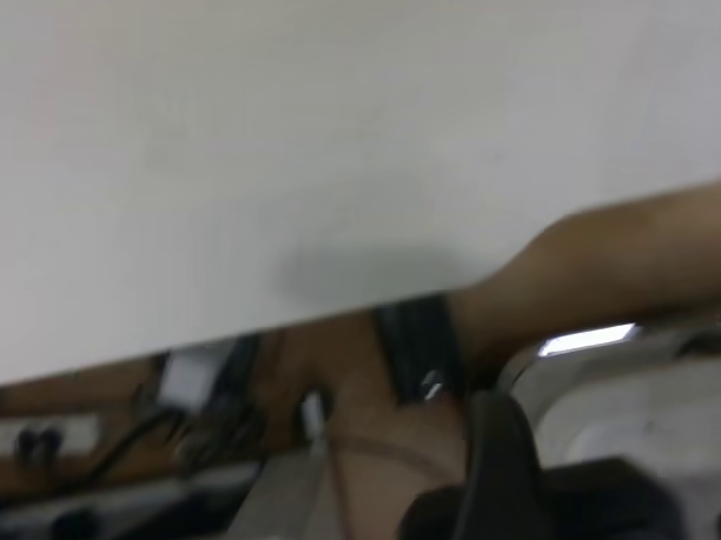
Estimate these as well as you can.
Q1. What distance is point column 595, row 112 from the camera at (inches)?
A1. Roughly 14.4 in.

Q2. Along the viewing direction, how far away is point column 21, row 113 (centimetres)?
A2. The camera is 37.9 cm from point column 21, row 113.

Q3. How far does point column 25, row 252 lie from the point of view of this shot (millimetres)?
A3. Somewhere near 385 mm.

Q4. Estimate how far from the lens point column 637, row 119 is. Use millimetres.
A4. About 366 mm.

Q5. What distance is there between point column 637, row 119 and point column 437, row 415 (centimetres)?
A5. About 103.6 cm, straight-line.

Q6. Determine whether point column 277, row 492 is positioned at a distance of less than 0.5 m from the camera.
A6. no

